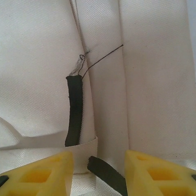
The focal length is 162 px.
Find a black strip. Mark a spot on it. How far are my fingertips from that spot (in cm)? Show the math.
Where the fingertips would meet: at (98, 159), depth: about 9.3 cm
Black strip: at (73, 110), depth: about 11.3 cm
Ahead = object depth - fingertip depth = 11.3 - 9.3 = 2.0 cm
Right of the fingertips: about -1.7 cm
Down from the fingertips: about -2.7 cm
Straight-line distance = sqrt(ahead^2 + right^2 + down^2) = sqrt(2.0^2 + (-1.7)^2 + (-2.7)^2) = 3.8 cm
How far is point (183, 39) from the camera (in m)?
0.119
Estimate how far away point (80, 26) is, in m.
0.120
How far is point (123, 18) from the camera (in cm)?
11.9
